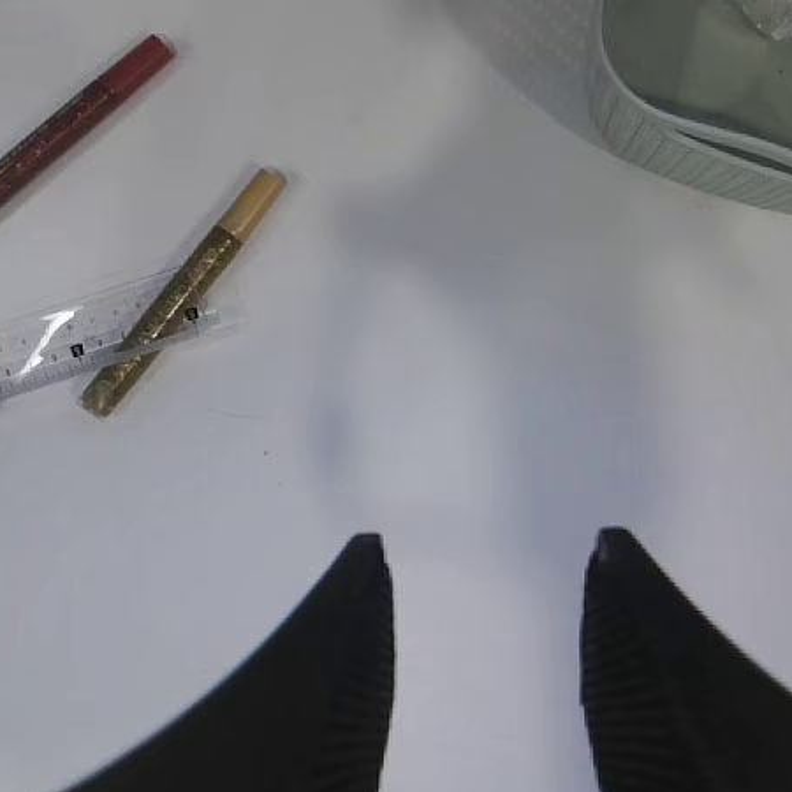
**Question:** Is the red pen at pixel column 134, row 69 lost if only the left half of the frame is kept?
(a) no
(b) yes
**Answer:** (a)

**Question:** In a Cartesian frame with y pointing up over the image, would subtracting the y of the gold pen at pixel column 217, row 250 from the y of the red pen at pixel column 134, row 69 give a negative or positive number?
(a) negative
(b) positive
**Answer:** (b)

**Question:** With the camera turning leftward, would whatever is at the centre of the current view leave the shot earlier or later than the gold pen at pixel column 217, row 250?
(a) later
(b) earlier
**Answer:** (b)

